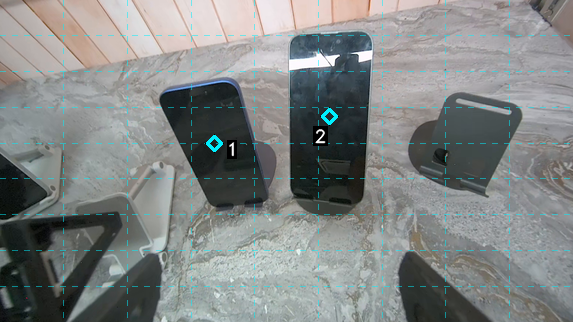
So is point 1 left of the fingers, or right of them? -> Compared with the jaws, point 1 is off to the left.
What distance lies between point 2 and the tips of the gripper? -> The distance from the fingertips to point 2 is 14.7 centimetres.
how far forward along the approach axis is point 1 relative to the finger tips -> Along the tool axis, point 1 sits beyond the tool tip by 14.3 centimetres.
